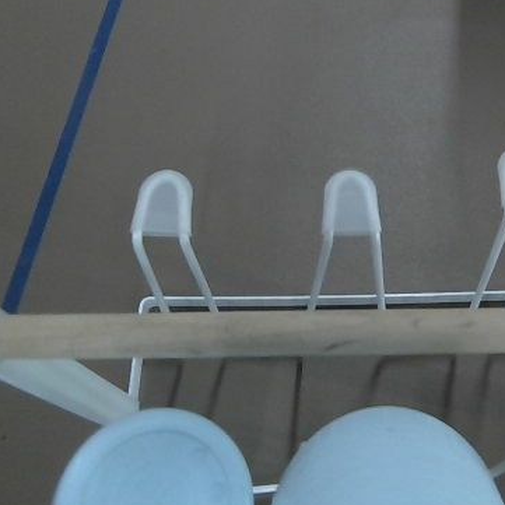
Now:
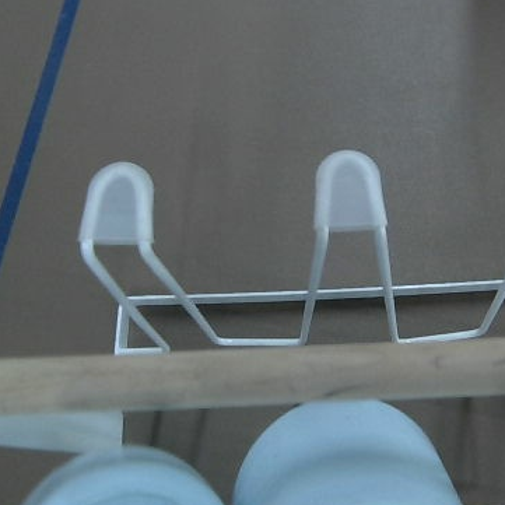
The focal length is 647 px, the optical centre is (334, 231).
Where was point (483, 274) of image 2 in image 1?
[461, 286]
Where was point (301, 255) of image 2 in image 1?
[301, 266]
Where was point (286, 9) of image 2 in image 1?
[293, 51]
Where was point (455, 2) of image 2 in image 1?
[442, 49]
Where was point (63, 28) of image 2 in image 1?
[94, 61]
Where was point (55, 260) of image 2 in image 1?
[80, 265]
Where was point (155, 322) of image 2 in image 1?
hidden
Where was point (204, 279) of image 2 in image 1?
[214, 284]
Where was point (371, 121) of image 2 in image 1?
[366, 150]
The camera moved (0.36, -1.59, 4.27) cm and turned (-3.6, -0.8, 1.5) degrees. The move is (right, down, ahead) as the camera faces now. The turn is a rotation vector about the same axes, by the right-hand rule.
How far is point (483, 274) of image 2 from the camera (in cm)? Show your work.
Same point in image 1: (461, 286)
Lens distortion: small
Without the rotation = (461, 286) rotated by (3.6, 0.8, -1.5) degrees = (471, 242)
Shift in y = 242 − 274 = -32 px
Pixels from centre = 242 − 231 = 11 px
Depth = (focal length × move down − pixels from centre × move ahead) ÷ shift = (647 × (-1.59) − 11 × 4.27) ÷ (-32) = (-1028.73 − 46.97) ÷ (-32) = -1075.7 ÷ (-32) = 33.6 cm
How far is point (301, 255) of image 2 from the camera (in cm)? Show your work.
Same point in image 1: (301, 266)
Lens distortion: small
Without the rotation = (301, 266) rotated by (3.6, 0.8, -1.5) degrees = (310, 226)
Shift in y = 226 − 255 = -29 px
Pixels from centre = 226 − 231 = -5 px
Depth = (focal length × move down − pixels from centre × move ahead) ÷ shift = (647 × (-1.59) − (-5) × 4.27) ÷ (-29) = (-1028.73 − (-21.35)) ÷ (-29) = -1007.38 ÷ (-29) = 34.7 cm
